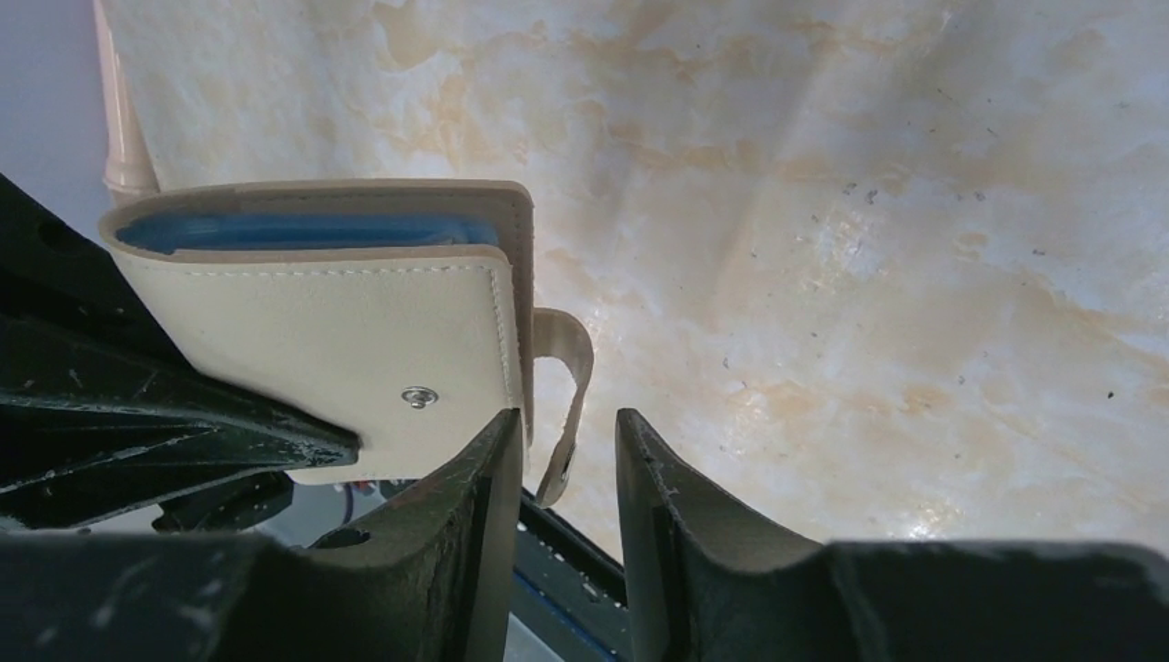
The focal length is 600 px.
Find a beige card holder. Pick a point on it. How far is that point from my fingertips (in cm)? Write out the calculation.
Where the fingertips would meet: at (568, 417), depth ≈ 14.9 cm
Beige card holder: at (388, 337), depth ≈ 12.3 cm
Forward = object depth - fingertip depth = 12.3 - 14.9 = -2.6 cm
Right of the fingertips ≈ -3.7 cm
Down from the fingertips ≈ -2.0 cm
Total distance = sqrt(forward^2 + right^2 + down^2) = sqrt((-2.6)^2 + (-3.7)^2 + (-2.0)^2) = 4.9 cm
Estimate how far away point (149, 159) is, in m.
0.53
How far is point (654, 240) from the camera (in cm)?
23.9
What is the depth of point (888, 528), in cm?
23.4
